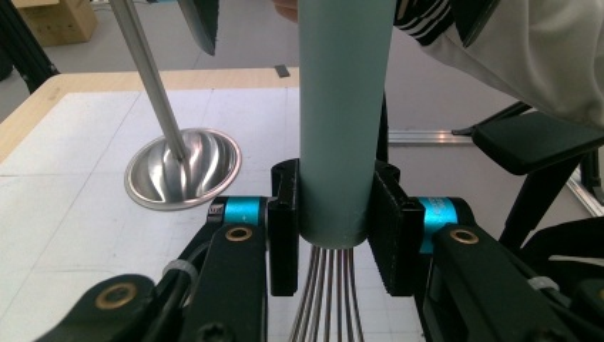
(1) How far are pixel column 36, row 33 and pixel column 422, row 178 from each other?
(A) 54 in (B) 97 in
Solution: (B)
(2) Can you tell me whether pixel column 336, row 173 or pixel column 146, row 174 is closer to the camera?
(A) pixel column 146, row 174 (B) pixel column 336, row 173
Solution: (B)
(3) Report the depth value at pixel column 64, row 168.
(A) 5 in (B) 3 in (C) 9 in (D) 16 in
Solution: (D)
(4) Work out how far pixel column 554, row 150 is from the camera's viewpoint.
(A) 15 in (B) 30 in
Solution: (A)
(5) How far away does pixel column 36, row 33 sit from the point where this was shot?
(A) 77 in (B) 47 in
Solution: (A)
